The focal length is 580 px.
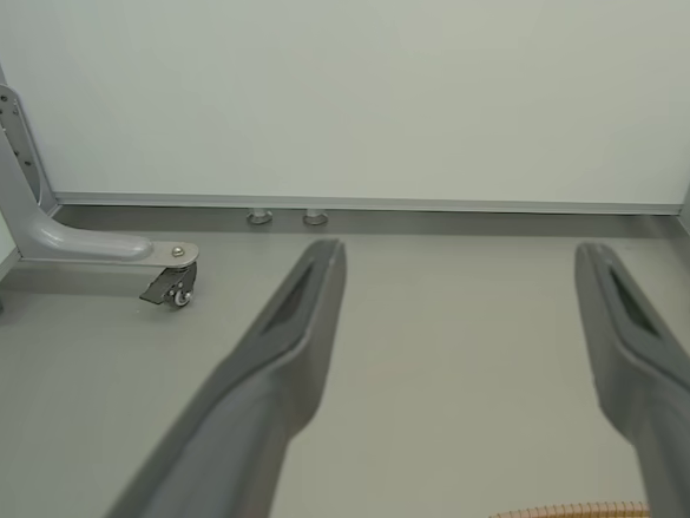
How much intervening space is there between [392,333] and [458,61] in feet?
1.190

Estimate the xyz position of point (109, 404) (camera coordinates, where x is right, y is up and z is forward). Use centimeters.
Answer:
(-25.9, -16.2, 70.3)

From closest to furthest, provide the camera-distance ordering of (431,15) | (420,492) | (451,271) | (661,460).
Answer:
(661,460), (420,492), (431,15), (451,271)

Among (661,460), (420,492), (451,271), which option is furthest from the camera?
(451,271)

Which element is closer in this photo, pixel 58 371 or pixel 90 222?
pixel 58 371

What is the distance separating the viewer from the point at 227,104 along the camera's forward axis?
2.571 ft

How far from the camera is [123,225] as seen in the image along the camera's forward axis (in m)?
0.945

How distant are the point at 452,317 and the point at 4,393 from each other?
1.751ft

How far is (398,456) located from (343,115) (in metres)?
0.437

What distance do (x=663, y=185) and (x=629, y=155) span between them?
3.43 inches

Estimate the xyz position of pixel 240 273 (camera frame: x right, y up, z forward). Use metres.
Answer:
(-0.145, -0.019, 0.865)

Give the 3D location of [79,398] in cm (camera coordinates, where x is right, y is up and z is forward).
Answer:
(-29.4, -15.6, 71.1)

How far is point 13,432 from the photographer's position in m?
0.681

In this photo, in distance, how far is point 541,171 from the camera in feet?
2.678

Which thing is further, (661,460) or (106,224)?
(106,224)

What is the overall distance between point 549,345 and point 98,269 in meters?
0.602

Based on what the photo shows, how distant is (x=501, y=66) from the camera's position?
2.374 feet

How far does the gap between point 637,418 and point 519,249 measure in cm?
83.7

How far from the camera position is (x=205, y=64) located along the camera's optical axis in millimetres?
752

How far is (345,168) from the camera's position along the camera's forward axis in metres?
0.835

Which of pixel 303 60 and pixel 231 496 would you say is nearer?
pixel 231 496

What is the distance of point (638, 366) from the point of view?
7.7 centimetres

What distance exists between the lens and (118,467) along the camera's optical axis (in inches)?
25.17
